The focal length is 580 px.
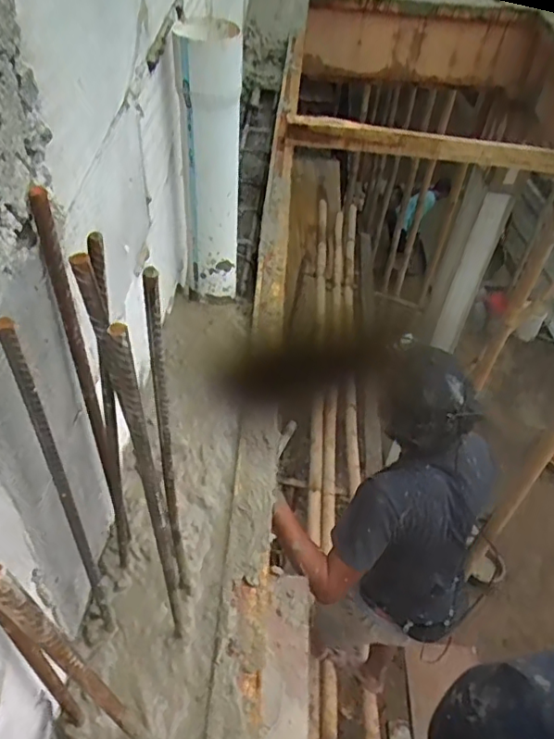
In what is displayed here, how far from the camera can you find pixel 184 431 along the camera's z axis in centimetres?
84.8

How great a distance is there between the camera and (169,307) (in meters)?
0.981

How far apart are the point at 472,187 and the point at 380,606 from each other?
6.233 ft

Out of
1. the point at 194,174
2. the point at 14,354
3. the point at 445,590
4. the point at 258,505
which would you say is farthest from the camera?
the point at 445,590

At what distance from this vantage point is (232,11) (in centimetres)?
155.4

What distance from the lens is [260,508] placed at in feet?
2.454

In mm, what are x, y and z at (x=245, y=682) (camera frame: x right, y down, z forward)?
(-33, 332, 613)

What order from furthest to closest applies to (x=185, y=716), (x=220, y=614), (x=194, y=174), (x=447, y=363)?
(x=447, y=363) > (x=194, y=174) > (x=220, y=614) > (x=185, y=716)

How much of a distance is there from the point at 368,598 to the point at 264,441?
931 millimetres

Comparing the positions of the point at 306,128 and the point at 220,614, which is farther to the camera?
the point at 306,128

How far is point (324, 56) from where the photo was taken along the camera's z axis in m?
2.067

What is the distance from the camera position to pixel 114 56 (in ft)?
1.847

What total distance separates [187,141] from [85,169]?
1.093ft

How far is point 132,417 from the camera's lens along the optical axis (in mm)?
357

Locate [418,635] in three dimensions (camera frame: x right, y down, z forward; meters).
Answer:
(0.367, 0.692, 1.506)

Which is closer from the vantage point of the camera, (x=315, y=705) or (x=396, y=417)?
(x=396, y=417)

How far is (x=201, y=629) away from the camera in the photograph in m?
0.656

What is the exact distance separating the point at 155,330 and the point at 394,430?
1004 millimetres

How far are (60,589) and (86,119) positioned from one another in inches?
17.05

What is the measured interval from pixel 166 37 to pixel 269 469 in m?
0.572

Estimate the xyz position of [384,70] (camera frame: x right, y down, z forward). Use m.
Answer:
(0.375, -1.039, 2.015)

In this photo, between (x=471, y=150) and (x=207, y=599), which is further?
(x=471, y=150)

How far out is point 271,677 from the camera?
3.052 ft
